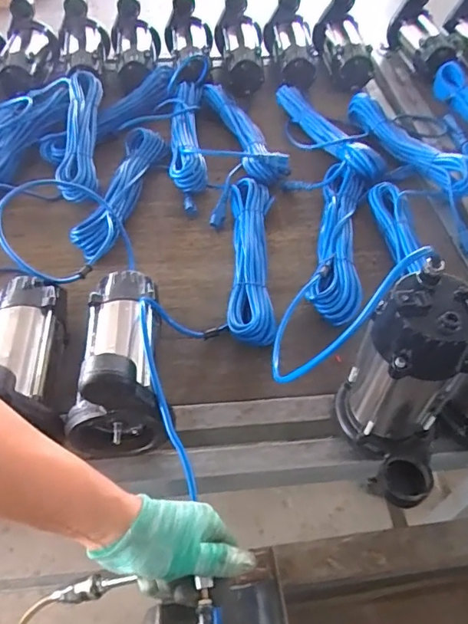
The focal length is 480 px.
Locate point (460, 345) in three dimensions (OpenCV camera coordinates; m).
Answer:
(0.203, 0.030, 0.433)

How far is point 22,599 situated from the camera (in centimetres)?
115.8

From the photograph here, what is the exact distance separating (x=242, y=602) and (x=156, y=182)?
72.1cm

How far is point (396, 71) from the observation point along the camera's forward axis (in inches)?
45.52

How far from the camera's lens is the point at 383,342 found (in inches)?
18.88

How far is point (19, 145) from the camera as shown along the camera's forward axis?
3.076 feet

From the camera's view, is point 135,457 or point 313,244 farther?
point 313,244

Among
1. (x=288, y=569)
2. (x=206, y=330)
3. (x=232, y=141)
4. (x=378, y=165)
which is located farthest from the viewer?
(x=232, y=141)

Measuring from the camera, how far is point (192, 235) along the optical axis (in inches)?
33.14

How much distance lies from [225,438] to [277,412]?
7.8 cm

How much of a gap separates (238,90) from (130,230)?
47.1 centimetres

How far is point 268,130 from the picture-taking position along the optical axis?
114.2cm

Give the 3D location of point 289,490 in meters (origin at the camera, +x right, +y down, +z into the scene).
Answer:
(0.148, 0.475, 1.286)

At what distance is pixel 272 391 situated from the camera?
644mm

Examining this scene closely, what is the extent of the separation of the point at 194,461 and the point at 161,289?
290 mm

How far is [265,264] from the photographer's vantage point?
750mm

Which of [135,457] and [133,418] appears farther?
[135,457]

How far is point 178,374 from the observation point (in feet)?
2.19

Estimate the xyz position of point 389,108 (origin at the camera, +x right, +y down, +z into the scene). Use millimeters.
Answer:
(365, -479, 1135)

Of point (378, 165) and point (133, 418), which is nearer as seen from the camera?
point (133, 418)

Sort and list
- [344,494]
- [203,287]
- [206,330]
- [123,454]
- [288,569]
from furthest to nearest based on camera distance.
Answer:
1. [344,494]
2. [203,287]
3. [206,330]
4. [123,454]
5. [288,569]

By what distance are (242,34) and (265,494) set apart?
3.778 feet

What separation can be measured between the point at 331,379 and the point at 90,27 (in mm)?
1019
